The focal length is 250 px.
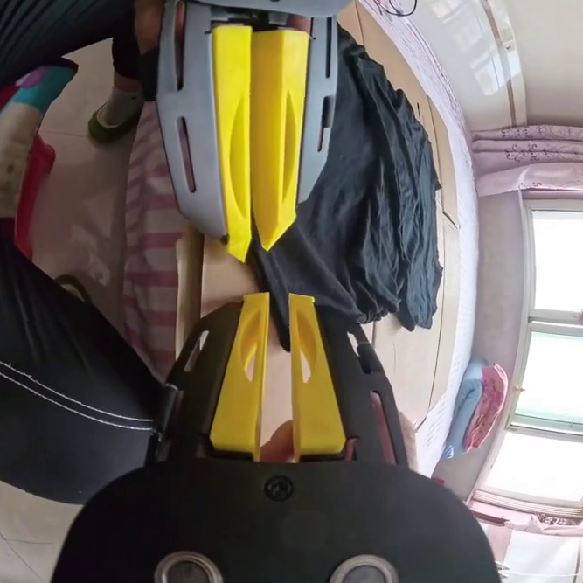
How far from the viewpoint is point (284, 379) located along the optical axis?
29.4 centimetres

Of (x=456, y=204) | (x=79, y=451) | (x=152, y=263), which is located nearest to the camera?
(x=79, y=451)

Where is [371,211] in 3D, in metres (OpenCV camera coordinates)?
(0.140, -0.137, 0.404)

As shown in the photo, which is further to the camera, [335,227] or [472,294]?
[472,294]

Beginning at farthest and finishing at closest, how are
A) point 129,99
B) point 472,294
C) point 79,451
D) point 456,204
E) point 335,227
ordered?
point 472,294
point 456,204
point 129,99
point 335,227
point 79,451

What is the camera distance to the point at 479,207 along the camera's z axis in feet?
6.942

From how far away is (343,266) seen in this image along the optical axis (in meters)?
0.360

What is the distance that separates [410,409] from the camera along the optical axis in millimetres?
694

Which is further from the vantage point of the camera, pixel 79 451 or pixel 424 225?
pixel 424 225

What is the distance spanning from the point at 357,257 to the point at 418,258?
1.057 feet

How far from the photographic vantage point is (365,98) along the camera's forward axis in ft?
1.313

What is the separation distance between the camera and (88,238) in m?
0.689

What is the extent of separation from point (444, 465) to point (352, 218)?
3433 millimetres

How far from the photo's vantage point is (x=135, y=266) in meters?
0.331

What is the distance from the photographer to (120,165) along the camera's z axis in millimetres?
736

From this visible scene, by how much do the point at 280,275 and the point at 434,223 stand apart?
0.721 m

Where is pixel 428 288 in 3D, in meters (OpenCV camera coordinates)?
(0.408, -0.011, 0.674)

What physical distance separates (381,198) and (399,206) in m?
0.072

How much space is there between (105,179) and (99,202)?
0.305 feet

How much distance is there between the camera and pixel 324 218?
13.05 inches

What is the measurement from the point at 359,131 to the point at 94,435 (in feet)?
1.875

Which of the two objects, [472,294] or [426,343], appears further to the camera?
[472,294]

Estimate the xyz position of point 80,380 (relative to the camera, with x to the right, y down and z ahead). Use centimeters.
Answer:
(-18.0, 7.5, 15.4)
